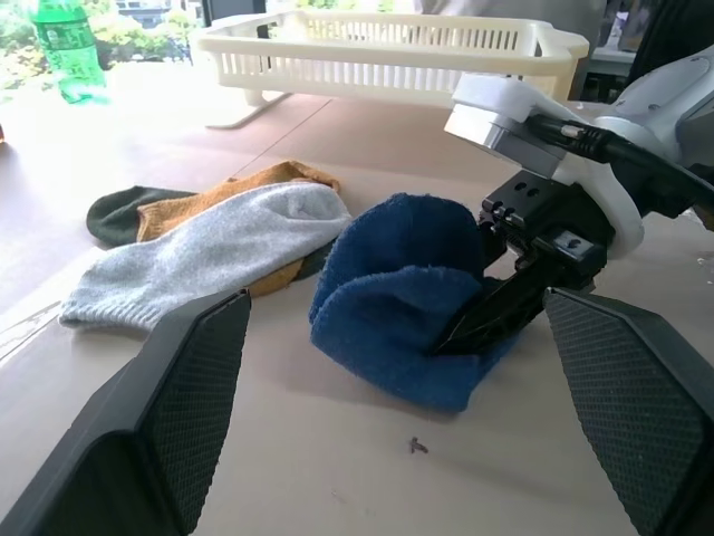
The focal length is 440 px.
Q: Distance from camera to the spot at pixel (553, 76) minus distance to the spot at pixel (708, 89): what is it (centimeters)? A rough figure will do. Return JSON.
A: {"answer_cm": 16}
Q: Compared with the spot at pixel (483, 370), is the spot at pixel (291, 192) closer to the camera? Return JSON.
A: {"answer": false}
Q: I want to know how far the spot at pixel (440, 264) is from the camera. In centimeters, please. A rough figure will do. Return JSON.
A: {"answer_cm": 21}
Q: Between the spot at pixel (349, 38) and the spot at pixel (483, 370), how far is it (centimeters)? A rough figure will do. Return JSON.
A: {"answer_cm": 48}
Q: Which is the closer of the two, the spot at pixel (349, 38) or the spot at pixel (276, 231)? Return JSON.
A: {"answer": "spot at pixel (276, 231)"}
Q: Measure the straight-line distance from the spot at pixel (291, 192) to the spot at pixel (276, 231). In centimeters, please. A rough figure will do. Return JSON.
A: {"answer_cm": 4}
